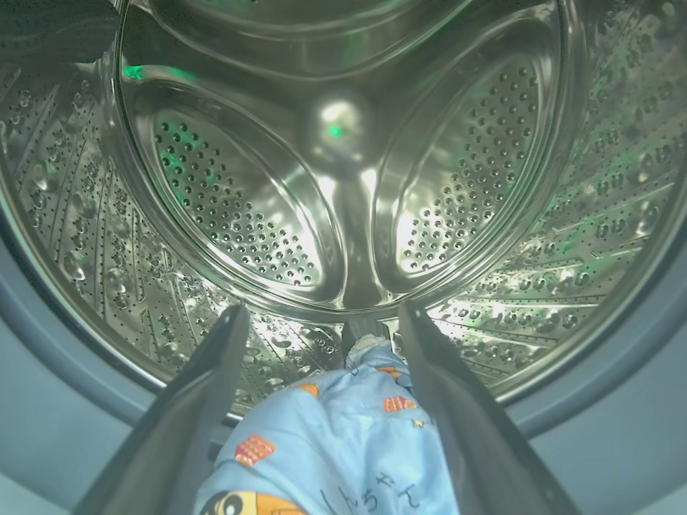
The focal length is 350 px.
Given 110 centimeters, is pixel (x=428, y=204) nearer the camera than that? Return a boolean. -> true
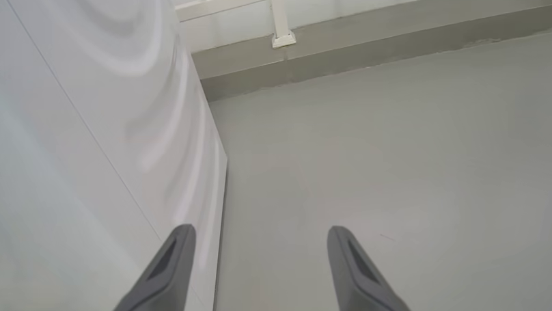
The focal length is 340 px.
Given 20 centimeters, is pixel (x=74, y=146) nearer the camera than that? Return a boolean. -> false
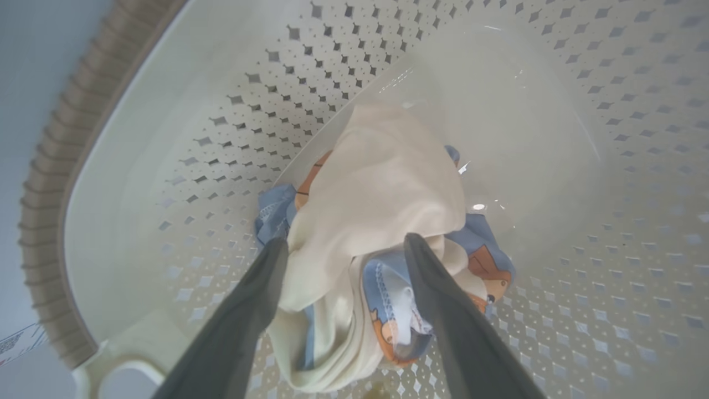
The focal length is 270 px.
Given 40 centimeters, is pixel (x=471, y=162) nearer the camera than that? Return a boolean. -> true
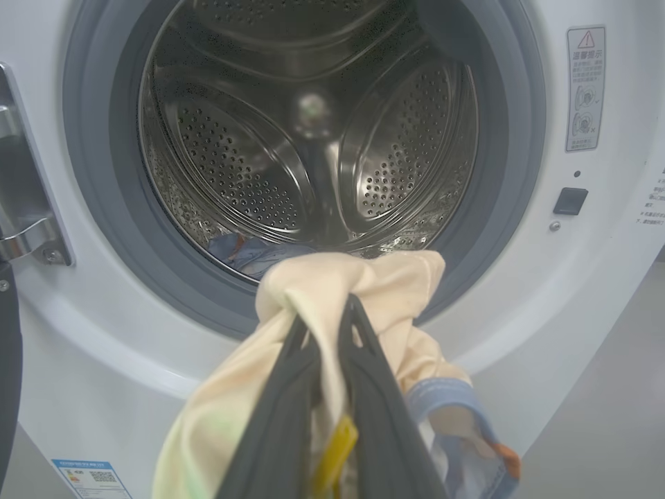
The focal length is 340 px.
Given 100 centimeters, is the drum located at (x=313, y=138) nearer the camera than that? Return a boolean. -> true
